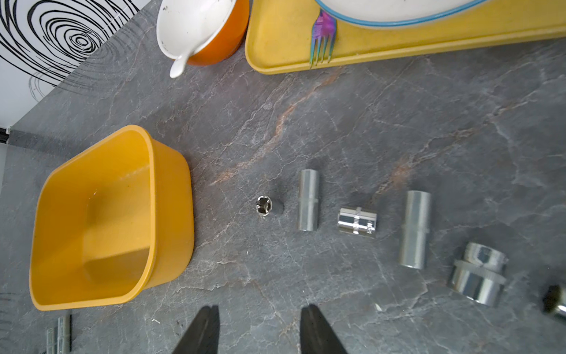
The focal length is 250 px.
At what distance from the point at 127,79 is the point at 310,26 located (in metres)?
0.314

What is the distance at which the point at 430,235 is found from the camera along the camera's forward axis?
18.0 cm

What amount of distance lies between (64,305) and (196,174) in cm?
19.4

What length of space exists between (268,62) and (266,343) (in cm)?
25.1

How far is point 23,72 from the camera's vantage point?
487 millimetres

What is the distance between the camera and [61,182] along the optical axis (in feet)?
1.016

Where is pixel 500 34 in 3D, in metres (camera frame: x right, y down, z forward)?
(0.144, -0.088, 0.180)

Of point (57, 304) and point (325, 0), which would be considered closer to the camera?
point (325, 0)

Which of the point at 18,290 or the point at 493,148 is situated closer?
the point at 493,148

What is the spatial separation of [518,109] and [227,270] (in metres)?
0.251

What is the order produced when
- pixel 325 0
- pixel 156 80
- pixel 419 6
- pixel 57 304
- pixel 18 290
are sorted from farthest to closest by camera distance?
1. pixel 18 290
2. pixel 156 80
3. pixel 57 304
4. pixel 325 0
5. pixel 419 6

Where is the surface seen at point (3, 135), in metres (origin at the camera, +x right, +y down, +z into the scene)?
(-0.790, -0.108, 0.613)

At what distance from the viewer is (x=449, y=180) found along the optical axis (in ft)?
0.597

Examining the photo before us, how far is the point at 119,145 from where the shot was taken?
0.267 metres

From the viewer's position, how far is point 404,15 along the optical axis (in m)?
0.197

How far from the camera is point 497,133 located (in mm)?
177

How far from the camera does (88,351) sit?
30.8 centimetres
